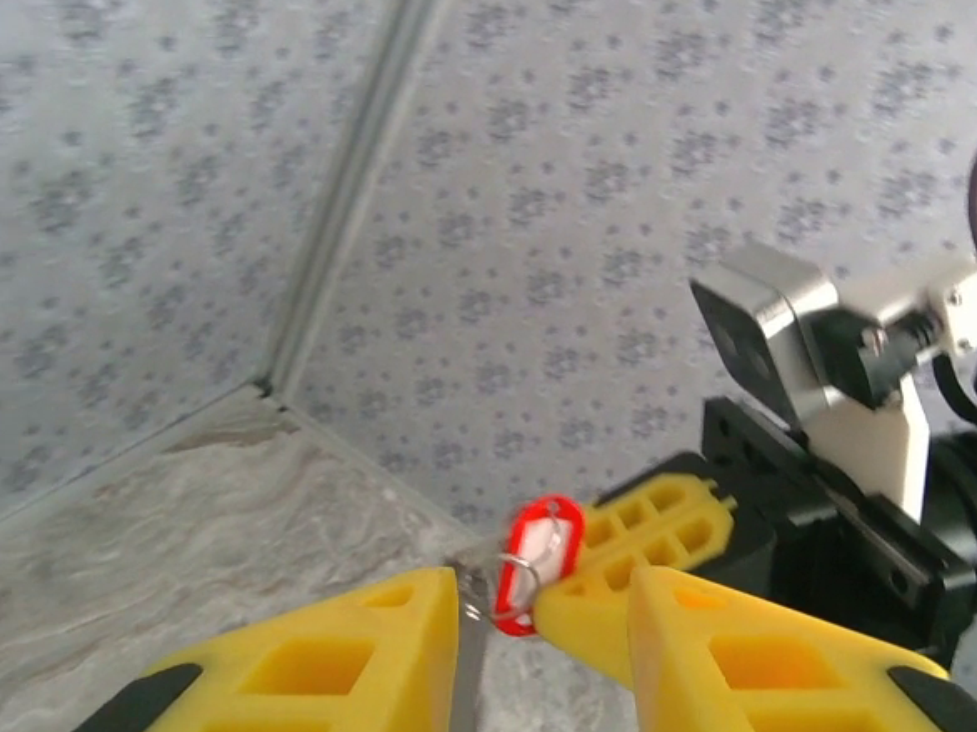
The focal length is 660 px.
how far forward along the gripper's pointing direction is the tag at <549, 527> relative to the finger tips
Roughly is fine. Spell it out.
Three inches.
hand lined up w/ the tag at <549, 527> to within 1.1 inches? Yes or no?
No.
